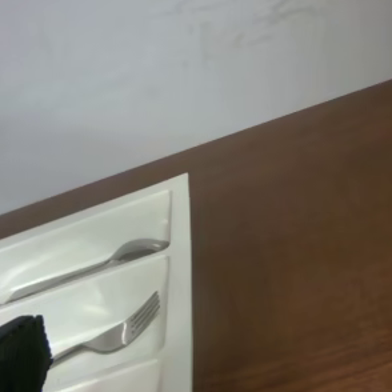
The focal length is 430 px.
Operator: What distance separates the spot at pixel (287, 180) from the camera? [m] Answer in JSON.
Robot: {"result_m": 0.467}
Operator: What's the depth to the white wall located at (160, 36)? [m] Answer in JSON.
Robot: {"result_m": 0.565}
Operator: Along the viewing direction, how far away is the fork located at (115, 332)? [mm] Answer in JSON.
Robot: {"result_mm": 366}
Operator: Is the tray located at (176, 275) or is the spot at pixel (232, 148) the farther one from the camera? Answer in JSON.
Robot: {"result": "spot at pixel (232, 148)"}
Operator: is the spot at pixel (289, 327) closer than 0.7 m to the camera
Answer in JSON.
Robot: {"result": true}
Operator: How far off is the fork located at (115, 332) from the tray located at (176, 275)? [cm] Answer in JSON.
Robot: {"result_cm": 7.4}
